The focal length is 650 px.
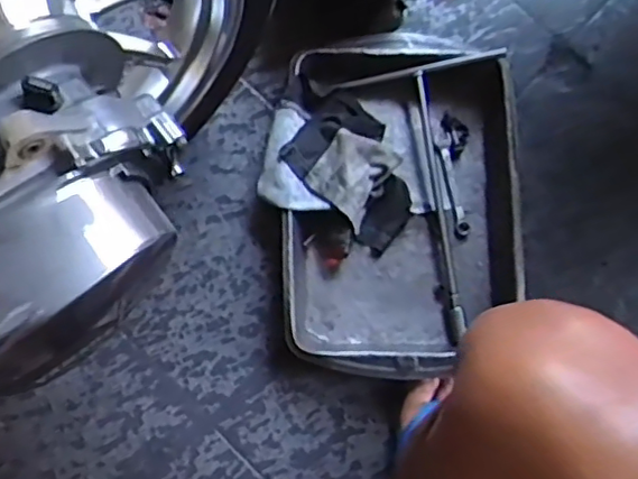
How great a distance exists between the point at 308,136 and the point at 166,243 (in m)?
0.28

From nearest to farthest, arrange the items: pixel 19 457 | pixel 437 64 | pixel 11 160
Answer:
1. pixel 11 160
2. pixel 19 457
3. pixel 437 64

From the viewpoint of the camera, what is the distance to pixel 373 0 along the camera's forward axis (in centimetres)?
72.8

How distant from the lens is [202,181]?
2.389 feet

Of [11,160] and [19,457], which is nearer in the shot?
[11,160]

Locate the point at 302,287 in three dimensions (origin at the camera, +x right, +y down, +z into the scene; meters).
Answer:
(-0.018, 0.052, 0.700)

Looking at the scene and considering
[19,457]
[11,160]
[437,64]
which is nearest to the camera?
[11,160]

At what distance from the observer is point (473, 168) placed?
0.72 m

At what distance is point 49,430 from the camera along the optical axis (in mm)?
675

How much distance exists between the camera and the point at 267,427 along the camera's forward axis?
685mm

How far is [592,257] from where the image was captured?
2.341 feet

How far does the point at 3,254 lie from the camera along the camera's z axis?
386mm

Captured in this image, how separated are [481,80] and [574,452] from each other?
53.2 centimetres

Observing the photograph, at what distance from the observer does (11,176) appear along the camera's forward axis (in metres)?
0.40

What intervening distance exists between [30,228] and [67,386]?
1.136 feet

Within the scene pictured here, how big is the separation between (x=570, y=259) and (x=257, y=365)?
1.175ft

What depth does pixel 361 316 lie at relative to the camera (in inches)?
28.09

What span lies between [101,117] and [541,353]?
311 mm

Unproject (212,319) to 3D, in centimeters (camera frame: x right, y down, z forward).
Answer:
(-11.5, 8.6, 70.4)

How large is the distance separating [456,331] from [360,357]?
11.6 cm

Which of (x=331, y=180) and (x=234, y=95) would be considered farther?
(x=234, y=95)

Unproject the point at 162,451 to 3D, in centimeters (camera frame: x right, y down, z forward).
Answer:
(-16.4, 22.1, 68.1)

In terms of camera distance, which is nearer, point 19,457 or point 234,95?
point 19,457
